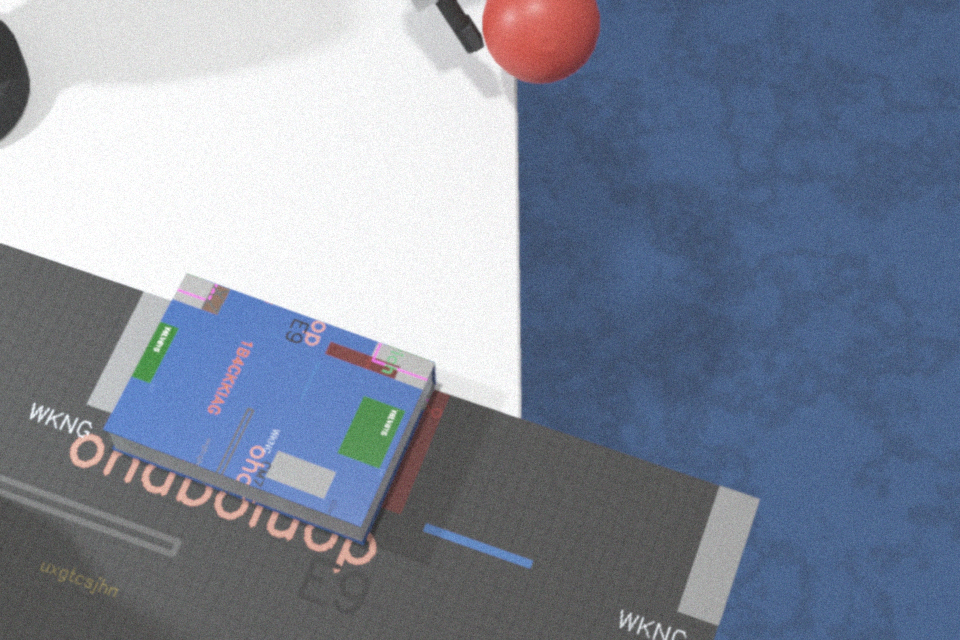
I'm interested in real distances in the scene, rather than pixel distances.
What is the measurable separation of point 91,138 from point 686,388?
3.091 ft

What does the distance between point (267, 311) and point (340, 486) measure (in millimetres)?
130

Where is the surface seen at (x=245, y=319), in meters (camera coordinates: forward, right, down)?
(1.212, -0.150, 0.000)

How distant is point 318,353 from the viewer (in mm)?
1201

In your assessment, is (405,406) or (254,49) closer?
(405,406)

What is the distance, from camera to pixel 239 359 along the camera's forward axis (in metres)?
1.20

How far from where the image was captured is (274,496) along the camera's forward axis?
3.829 ft

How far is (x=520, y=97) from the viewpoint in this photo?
2.26m

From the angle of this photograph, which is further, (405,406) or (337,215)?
(337,215)

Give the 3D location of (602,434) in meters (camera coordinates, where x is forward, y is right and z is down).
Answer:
(2.066, 0.133, 0.124)

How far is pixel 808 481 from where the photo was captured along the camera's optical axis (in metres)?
2.04

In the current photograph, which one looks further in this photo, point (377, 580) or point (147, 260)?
point (147, 260)

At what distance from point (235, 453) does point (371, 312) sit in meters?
0.14

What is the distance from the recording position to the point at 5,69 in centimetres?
129.9

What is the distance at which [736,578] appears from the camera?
6.534 ft

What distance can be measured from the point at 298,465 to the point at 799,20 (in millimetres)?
1329

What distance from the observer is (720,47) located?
2294 mm

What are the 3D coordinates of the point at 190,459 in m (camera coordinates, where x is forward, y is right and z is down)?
(1.169, -0.178, 0.086)

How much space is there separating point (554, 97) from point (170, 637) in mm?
1233

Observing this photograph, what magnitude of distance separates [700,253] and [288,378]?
1.05 m

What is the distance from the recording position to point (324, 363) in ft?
3.93
